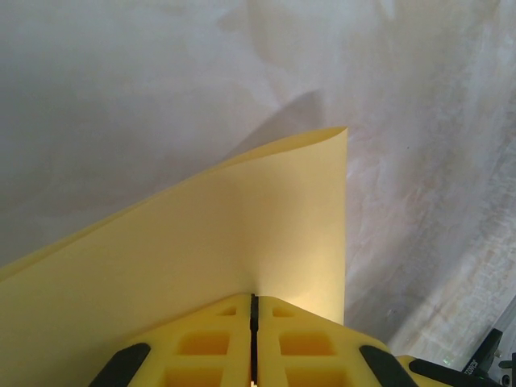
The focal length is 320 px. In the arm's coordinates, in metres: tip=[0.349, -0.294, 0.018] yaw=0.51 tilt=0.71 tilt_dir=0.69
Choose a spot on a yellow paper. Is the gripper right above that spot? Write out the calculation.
Yellow paper: at (255, 223)
Spot straight below the gripper: (251, 308)
Gap right in the picture ~ -0.001 m
Gap up in the picture ~ 0.029 m
Picture right, in the arm's axes = (cos(yaw), sin(yaw)) = (cos(0.51), sin(0.51)) = (0.873, 0.488)
Picture up, in the arm's axes = (-sin(yaw), cos(yaw)) = (-0.488, 0.873)
Move = gap right * picture right + gap up * picture up = -0.001 * (0.873, 0.488) + 0.029 * (-0.488, 0.873) = (-0.015, 0.025) m
New position = tip + move = (0.349, -0.294) + (-0.015, 0.025) = (0.334, -0.269) m
Length of the move = sqrt((-0.015)**2 + 0.025**2) = 0.029 m
Lined up (within 0.02 m)? 0.029 >= 0.02, so no
